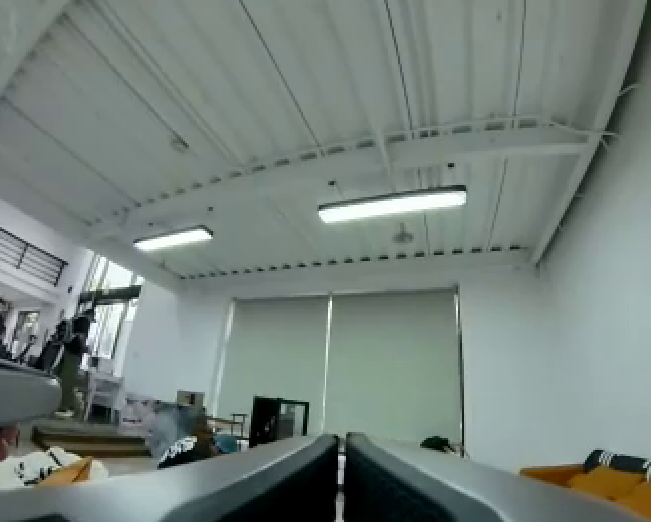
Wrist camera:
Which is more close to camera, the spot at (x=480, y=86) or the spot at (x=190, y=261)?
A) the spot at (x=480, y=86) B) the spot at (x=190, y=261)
A
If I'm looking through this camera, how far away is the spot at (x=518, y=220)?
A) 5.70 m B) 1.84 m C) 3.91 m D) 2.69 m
D
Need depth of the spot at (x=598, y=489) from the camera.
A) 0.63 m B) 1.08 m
B
